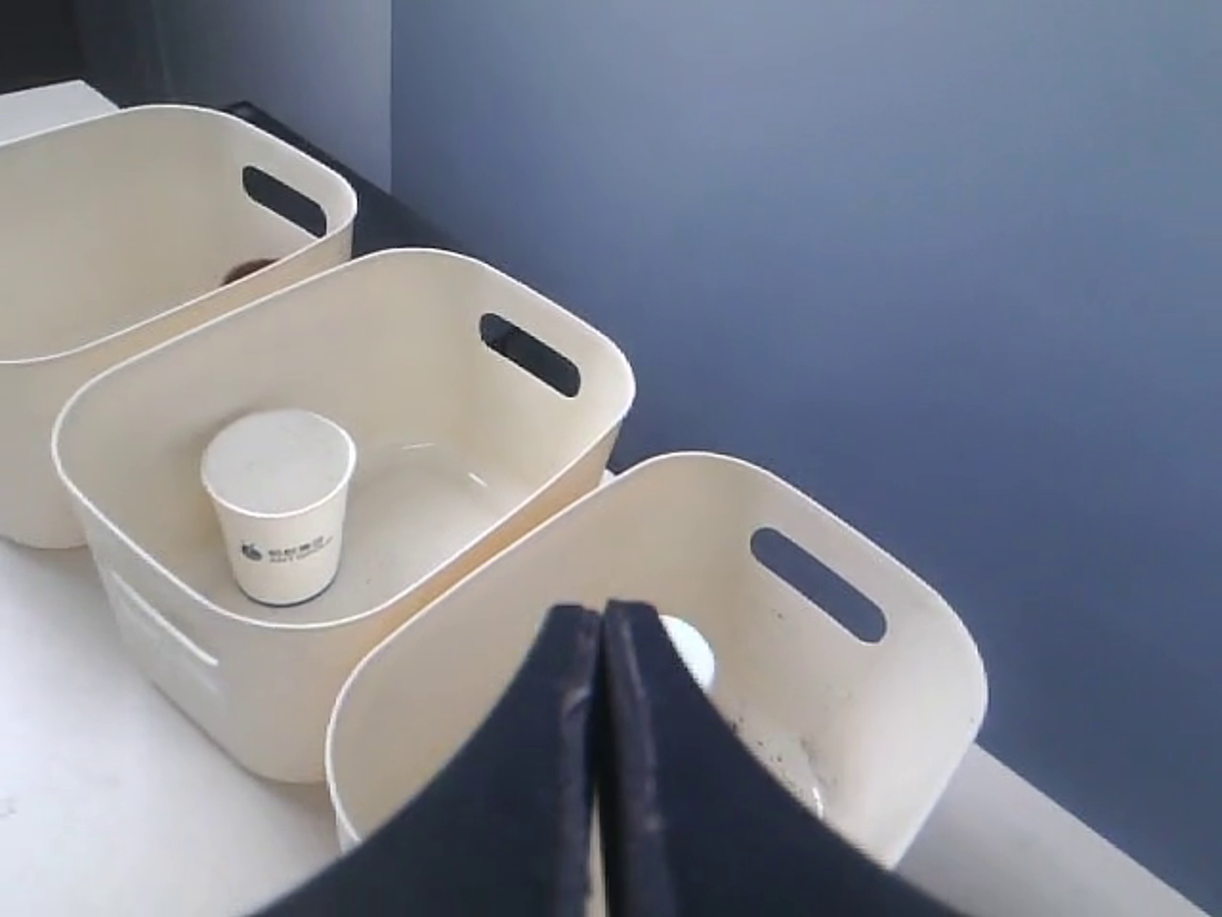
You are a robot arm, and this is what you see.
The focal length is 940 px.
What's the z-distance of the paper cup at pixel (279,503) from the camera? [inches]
approximately 18.8 in
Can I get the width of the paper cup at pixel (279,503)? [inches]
approximately 2.4 in
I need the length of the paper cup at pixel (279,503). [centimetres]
approximately 10.3 cm
